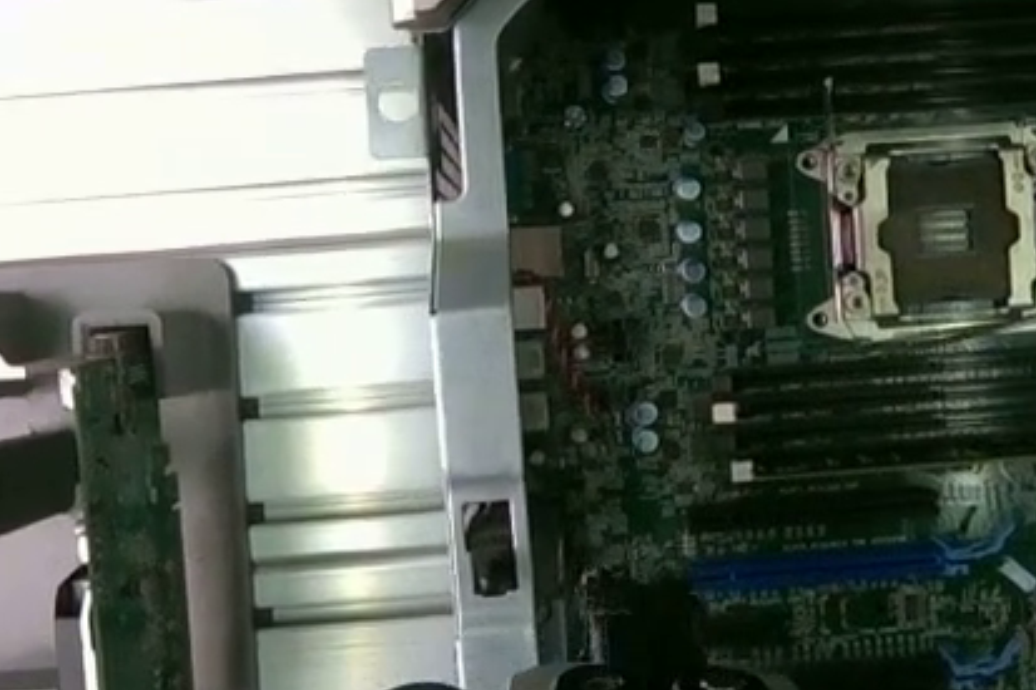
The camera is 37 cm above the table.
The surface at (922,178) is 2 cm above the table.
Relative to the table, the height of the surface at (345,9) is 0 cm.
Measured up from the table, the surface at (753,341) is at 2 cm.
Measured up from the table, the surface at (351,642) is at 0 cm.
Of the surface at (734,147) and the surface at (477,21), the surface at (477,21) is higher.
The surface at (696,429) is 2 cm above the table.
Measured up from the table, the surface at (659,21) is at 2 cm.
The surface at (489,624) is 16 cm above the table.
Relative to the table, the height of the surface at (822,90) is 2 cm.
